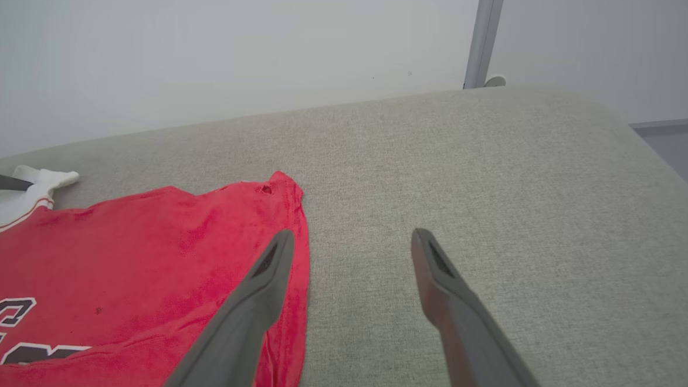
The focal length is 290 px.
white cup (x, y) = Not in the image.
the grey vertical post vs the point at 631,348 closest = The point at 631,348.
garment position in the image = 148,282
